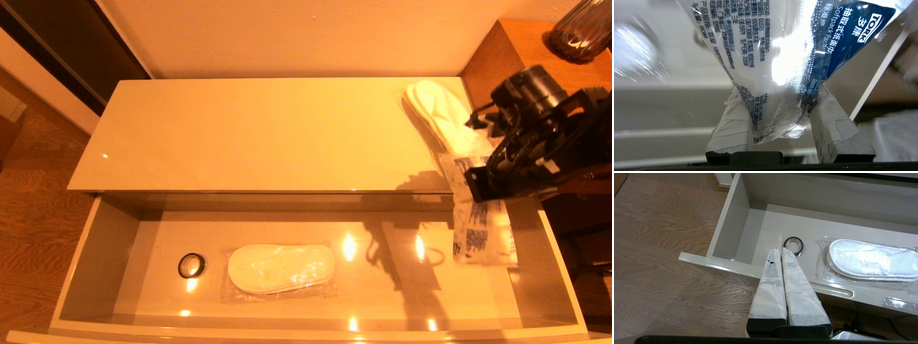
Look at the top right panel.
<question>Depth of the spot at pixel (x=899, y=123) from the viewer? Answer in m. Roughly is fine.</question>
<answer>0.88 meters</answer>
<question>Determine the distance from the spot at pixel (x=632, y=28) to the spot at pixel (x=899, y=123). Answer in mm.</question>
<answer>1246 millimeters</answer>
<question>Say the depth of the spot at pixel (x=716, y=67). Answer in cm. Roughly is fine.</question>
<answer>41 centimeters</answer>
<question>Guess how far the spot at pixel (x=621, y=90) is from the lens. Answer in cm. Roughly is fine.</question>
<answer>39 centimeters</answer>
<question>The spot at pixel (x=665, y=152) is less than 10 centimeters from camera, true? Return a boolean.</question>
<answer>False</answer>
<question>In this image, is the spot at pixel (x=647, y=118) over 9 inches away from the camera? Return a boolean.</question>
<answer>True</answer>
